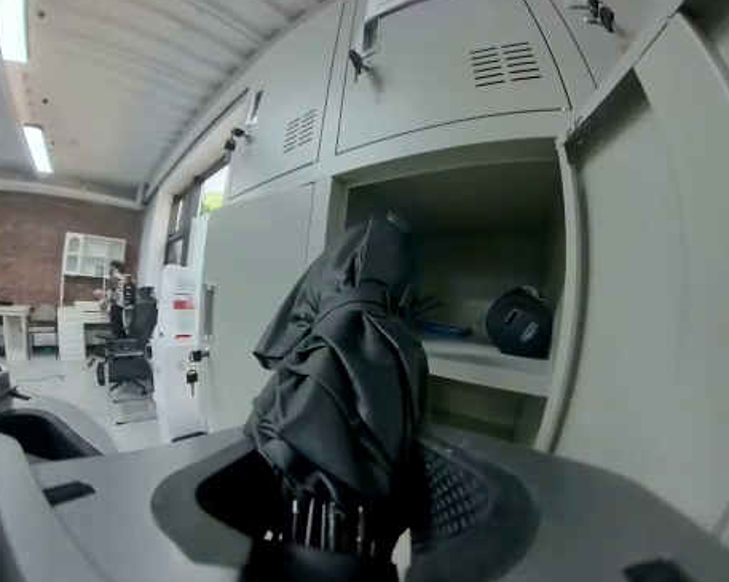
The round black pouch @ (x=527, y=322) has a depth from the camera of 28.0 cm.
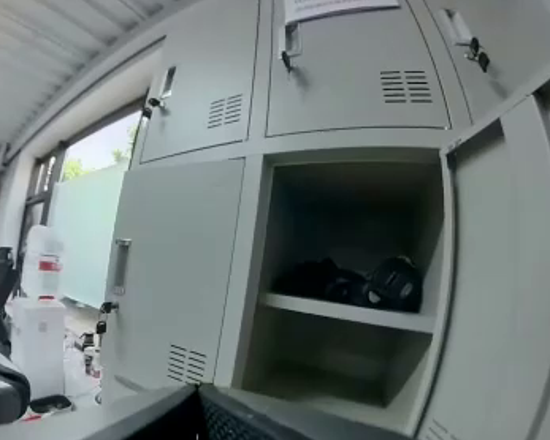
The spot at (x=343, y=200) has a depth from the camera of 54.2 cm.
